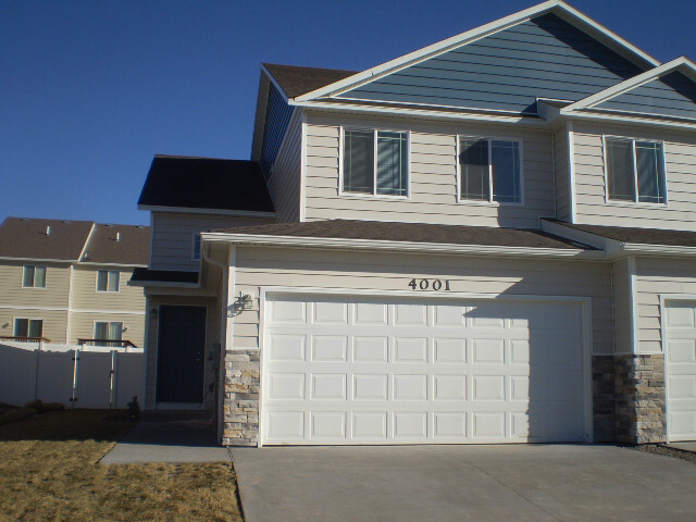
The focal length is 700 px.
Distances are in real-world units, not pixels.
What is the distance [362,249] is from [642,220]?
5907 mm

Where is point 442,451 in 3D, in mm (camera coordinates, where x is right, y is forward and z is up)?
(1325, 9922, -2689)

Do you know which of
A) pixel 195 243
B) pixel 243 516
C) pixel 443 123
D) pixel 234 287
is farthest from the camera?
pixel 195 243

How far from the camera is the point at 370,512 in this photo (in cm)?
670

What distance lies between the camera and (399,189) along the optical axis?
12938mm

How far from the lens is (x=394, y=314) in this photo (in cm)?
1077

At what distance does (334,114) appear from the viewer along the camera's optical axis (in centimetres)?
1288

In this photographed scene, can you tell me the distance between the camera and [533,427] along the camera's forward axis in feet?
36.0

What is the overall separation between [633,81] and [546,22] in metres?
2.23

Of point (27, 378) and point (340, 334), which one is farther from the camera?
point (27, 378)

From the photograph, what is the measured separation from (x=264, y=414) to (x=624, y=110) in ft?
28.8

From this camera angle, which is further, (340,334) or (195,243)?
(195,243)

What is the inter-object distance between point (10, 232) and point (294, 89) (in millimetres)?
25517

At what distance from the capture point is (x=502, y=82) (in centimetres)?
1376

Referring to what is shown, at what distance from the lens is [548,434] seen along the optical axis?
11.0 metres

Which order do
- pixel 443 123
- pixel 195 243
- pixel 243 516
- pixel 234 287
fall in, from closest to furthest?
pixel 243 516, pixel 234 287, pixel 443 123, pixel 195 243

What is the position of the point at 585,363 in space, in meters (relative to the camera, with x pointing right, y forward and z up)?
(3.78, 11.21, -1.64)

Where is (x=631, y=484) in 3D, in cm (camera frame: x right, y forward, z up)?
(326, 811, -257)

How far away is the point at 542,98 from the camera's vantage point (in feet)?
45.3

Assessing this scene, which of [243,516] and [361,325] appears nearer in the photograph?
[243,516]

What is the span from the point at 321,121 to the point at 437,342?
470 cm

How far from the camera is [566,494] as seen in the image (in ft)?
24.8

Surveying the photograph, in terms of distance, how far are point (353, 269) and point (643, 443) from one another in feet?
16.7
